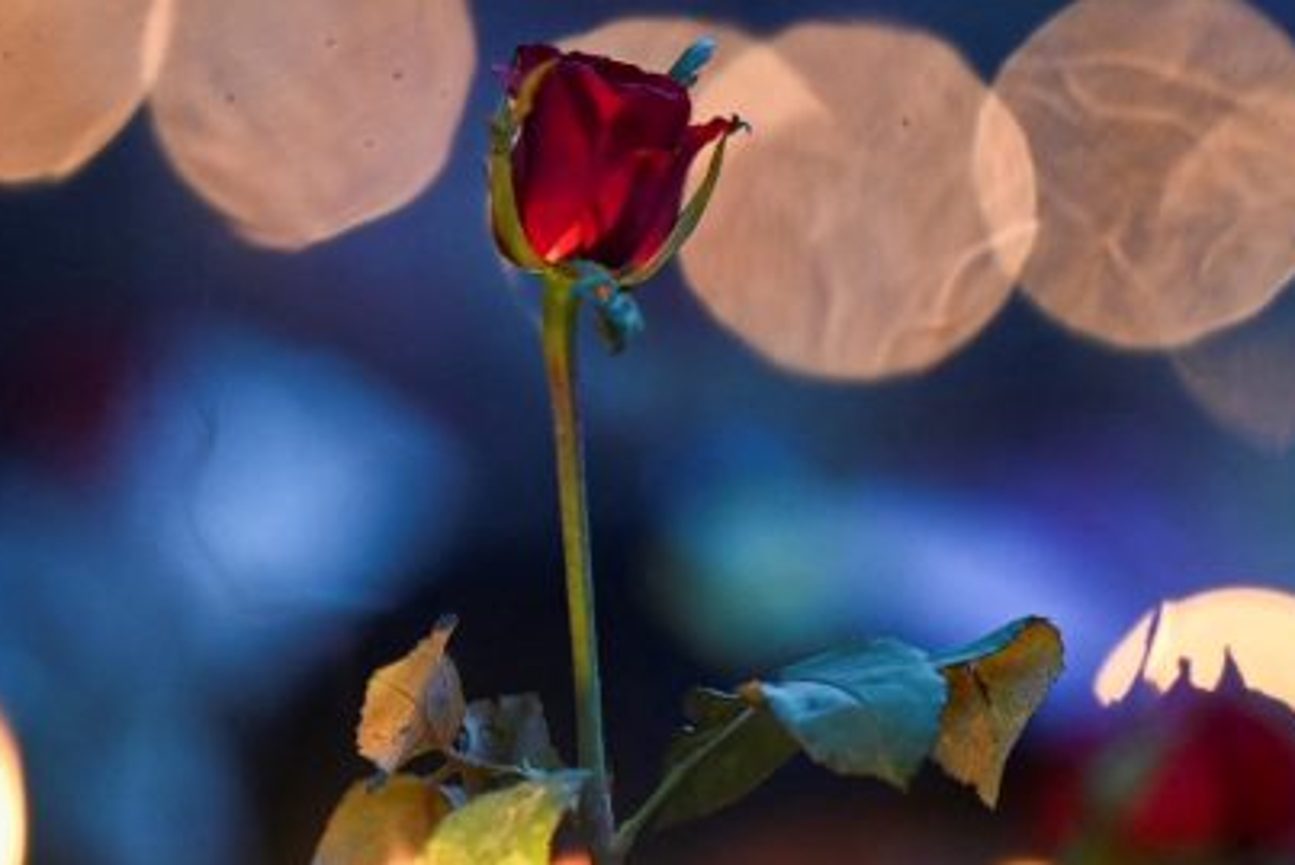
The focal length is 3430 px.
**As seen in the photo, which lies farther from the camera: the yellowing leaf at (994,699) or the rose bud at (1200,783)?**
the rose bud

